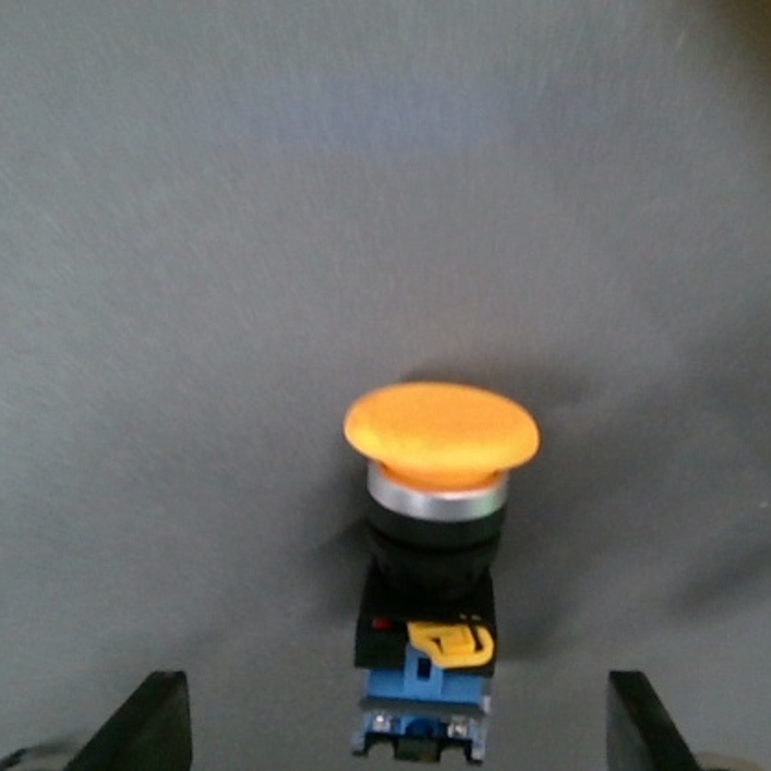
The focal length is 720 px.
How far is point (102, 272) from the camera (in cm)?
15.0
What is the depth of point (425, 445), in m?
0.13
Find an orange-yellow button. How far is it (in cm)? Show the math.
Pixel: (436, 434)
Endpoints: (345, 436), (537, 436)
Apparent size = 537 - 345 = 192 px
Actual size ~ 3.8 cm
Distance from the camera = focal length * actual size / apparent size = 720 * 3.8 / 192 = 14.2 cm
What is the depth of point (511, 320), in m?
0.15
